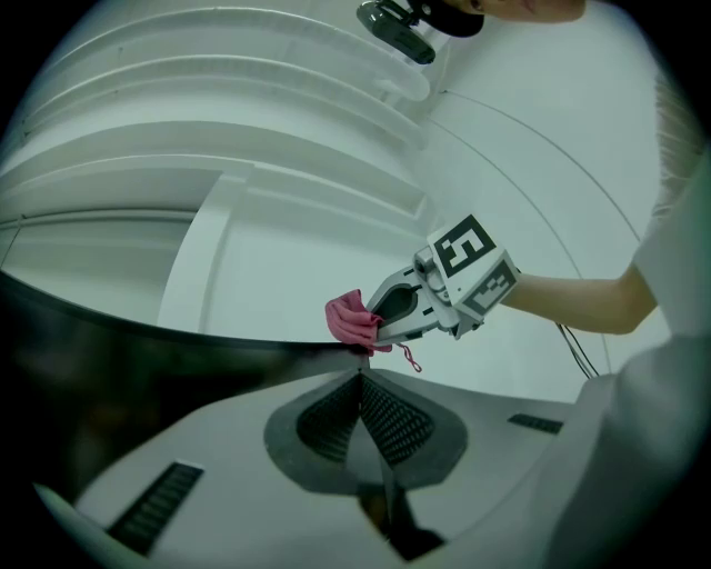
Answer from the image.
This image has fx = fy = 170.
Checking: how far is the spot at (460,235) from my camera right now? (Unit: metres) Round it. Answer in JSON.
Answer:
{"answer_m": 0.15}
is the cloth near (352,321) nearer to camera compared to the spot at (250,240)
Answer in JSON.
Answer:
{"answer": true}
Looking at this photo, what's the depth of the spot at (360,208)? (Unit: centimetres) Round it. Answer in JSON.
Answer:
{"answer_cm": 70}
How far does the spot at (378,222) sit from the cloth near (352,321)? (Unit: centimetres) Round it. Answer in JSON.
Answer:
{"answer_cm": 62}
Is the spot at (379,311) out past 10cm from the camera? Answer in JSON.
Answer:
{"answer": true}
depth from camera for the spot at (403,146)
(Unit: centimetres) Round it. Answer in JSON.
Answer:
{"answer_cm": 94}
